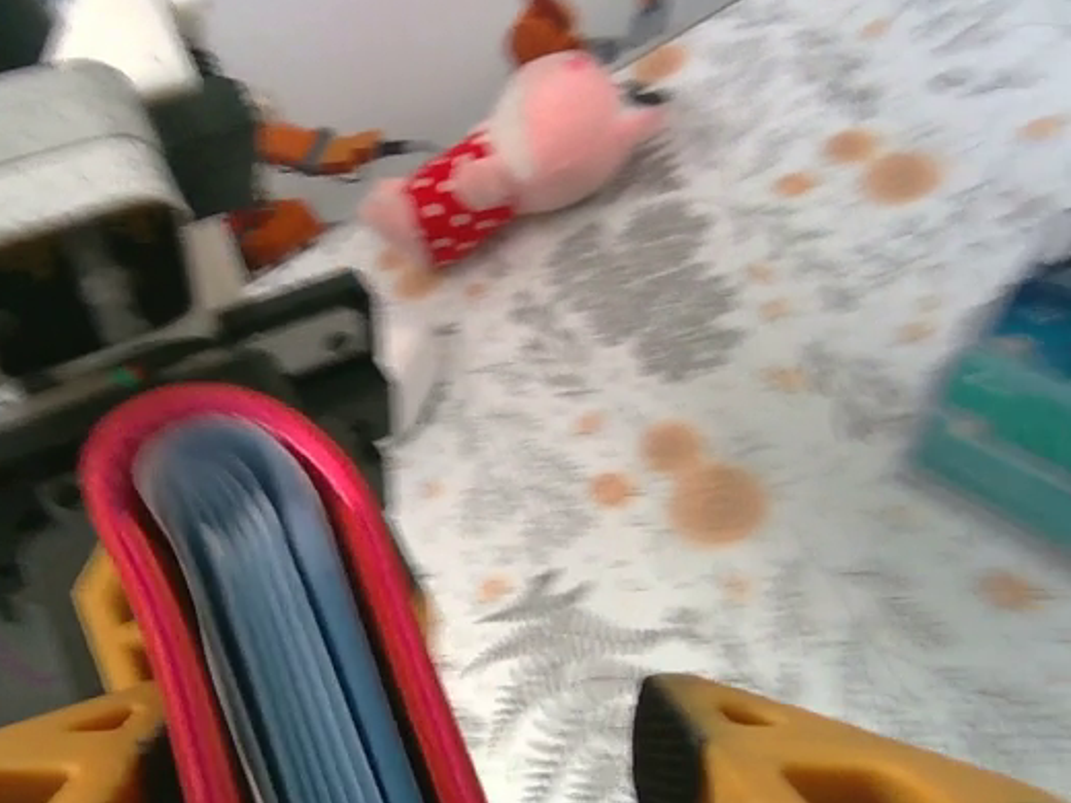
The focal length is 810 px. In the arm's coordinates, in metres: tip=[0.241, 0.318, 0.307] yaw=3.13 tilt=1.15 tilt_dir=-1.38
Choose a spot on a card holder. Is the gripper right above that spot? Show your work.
Card holder: pixel (299, 651)
Going straight down, the gripper lands at: (425, 718)
Offset right in the image ≈ 0.000 m
Offset up in the image ≈ -0.001 m
Image right, in the arm's axes = (cos(yaw), sin(yaw)) = (cos(3.13), sin(3.13)) = (-1.000, 0.012)
Image up, in the arm's axes = (-sin(yaw), cos(yaw)) = (-0.012, -1.000)
Move = offset right × image right + offset up × image up = 0.000 × (-1.000, 0.012) + (-0.001) × (-0.012, -1.000) = (0.000, 0.001) m
Goal = tip + move = (0.241, 0.318) + (0.000, 0.001) = (0.241, 0.319) m
Distance to move = √(0.000² + 0.001²) = 0.001 m
Lined up (within 0.02 m)? 0.001 < 0.02, so yes
